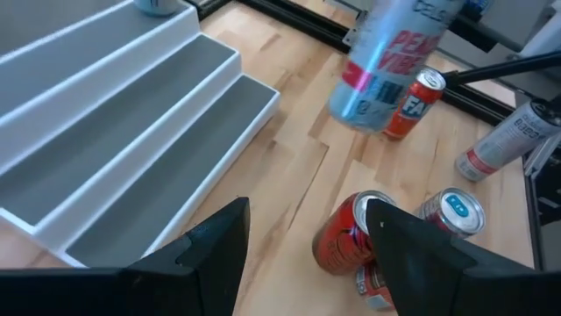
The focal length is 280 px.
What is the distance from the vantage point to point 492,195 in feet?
1.634

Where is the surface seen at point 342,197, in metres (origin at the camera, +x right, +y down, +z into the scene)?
(0.089, 0.056, 0.427)

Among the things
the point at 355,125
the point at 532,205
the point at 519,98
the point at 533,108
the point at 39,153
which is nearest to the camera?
the point at 355,125

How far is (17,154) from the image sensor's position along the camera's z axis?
274 mm

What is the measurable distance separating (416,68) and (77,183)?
0.323 m

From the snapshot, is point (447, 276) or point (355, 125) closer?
point (447, 276)

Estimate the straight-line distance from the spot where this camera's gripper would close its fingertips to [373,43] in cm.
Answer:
15.2

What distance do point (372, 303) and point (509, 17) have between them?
3.105 feet

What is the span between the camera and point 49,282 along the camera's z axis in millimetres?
35

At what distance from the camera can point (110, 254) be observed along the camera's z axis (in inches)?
11.11

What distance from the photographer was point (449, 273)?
2.41 inches

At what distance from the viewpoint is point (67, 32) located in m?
0.332

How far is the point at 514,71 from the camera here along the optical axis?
529 millimetres

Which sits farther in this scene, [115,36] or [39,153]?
[115,36]

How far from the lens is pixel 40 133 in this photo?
286 mm

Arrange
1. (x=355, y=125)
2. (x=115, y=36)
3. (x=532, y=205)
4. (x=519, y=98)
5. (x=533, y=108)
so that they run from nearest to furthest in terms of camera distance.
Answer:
(x=355, y=125) < (x=115, y=36) < (x=533, y=108) < (x=532, y=205) < (x=519, y=98)

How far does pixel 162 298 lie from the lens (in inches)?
1.77

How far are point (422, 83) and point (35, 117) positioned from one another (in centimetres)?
48.4

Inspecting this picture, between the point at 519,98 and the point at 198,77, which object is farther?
the point at 519,98

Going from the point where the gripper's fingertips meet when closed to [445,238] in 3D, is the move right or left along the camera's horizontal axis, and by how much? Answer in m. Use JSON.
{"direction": "right", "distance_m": 0.032}

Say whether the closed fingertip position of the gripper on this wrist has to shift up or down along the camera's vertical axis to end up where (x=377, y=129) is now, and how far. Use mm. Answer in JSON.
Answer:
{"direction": "up", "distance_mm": 46}

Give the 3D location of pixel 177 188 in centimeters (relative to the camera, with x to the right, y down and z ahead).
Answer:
(-12.5, 3.3, 33.8)

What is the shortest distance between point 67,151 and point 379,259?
326 mm

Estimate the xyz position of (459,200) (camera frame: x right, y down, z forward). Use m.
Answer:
(0.187, 0.042, 0.297)

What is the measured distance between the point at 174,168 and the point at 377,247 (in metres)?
0.303

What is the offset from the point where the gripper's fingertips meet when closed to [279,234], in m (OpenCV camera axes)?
(-0.015, 0.078, 0.263)

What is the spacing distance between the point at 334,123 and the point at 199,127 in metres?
0.241
